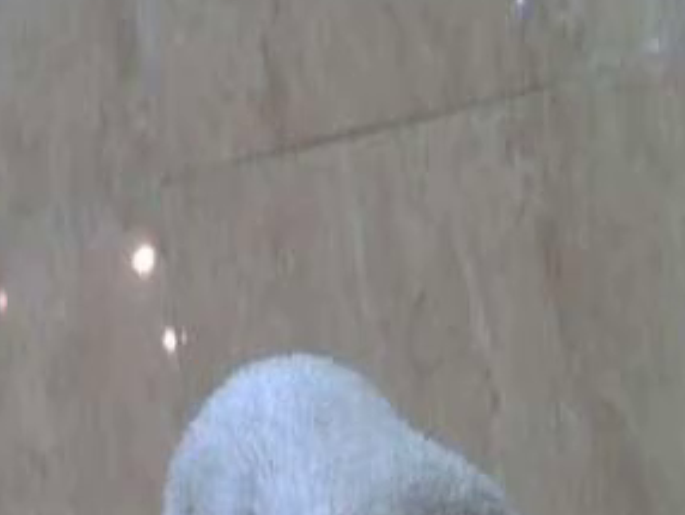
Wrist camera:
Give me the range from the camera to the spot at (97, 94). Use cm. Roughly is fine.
35 centimetres.
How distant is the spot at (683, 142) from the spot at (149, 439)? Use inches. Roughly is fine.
10 inches.
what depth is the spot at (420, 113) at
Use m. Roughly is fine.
0.37 metres.
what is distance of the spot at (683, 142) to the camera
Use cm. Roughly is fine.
37 centimetres.
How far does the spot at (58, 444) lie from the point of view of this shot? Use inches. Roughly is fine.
12 inches.
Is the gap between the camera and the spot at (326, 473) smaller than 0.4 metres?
Yes.
